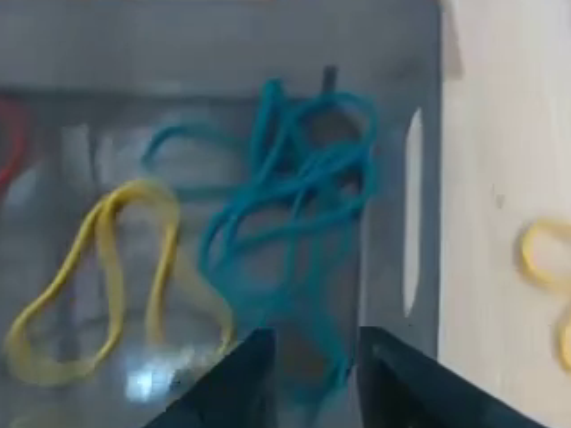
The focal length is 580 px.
Point (111, 395) or point (516, 9): which one is nearer the camera?
Point (111, 395) is closer.
What distance separates point (257, 107) from the camera?
23.5 cm.
I want to know how far point (281, 268) is from the camera.
The camera is 21.7 cm from point (281, 268).
Range to point (339, 77)?
It's 23.0 cm away.
What's the range from the camera to point (172, 145)?
23.2 cm, roughly.
Would you say point (505, 380) lies more than 10 cm from where the camera is?
yep
How far apart, point to point, are point (172, 145) and point (339, 77)?
About 7.1 cm, straight-line.
